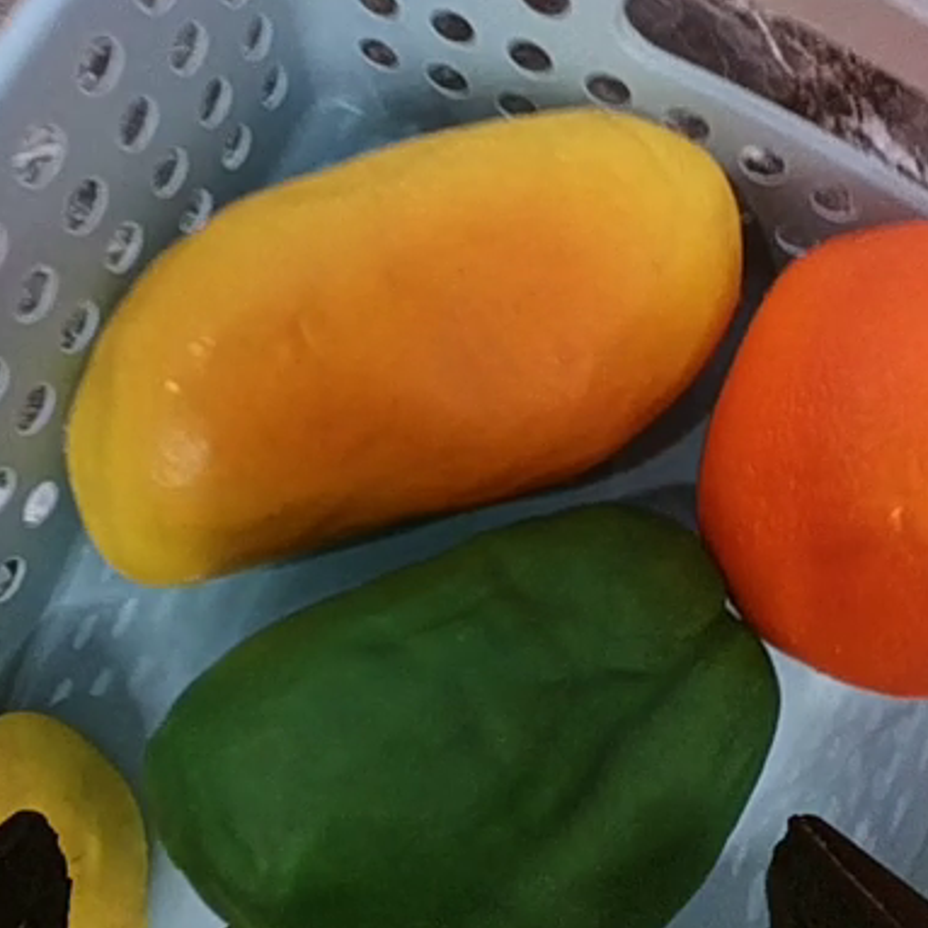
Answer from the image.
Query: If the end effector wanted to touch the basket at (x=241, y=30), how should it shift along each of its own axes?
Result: 3.0 cm to the left, 9.8 cm up, 8.1 cm forward
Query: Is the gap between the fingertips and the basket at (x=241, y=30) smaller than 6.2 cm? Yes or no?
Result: No
